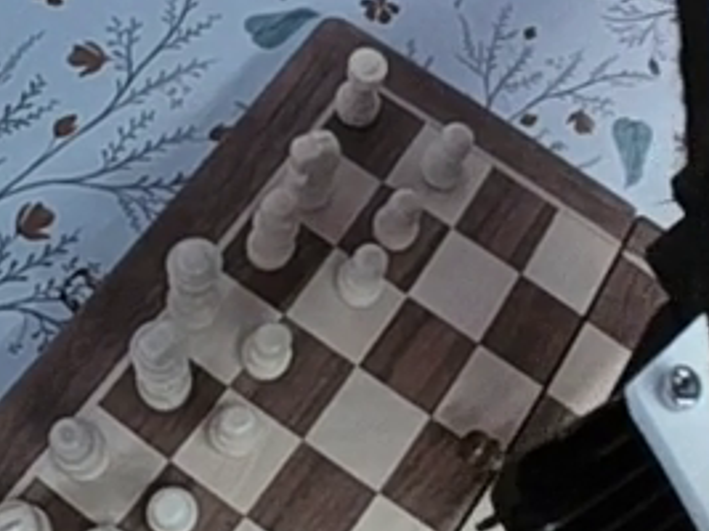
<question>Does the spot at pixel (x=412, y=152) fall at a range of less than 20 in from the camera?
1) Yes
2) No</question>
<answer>1)</answer>
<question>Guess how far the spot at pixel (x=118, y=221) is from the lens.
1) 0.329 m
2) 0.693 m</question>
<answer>1)</answer>
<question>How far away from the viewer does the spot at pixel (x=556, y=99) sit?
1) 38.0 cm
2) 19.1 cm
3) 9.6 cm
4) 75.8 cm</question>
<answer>1)</answer>
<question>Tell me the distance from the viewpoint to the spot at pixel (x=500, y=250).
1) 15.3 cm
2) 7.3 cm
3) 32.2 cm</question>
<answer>3)</answer>
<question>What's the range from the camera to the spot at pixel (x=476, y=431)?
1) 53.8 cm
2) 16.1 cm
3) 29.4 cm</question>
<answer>3)</answer>
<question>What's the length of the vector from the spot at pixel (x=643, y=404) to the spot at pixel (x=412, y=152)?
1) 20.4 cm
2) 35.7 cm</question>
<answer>1)</answer>
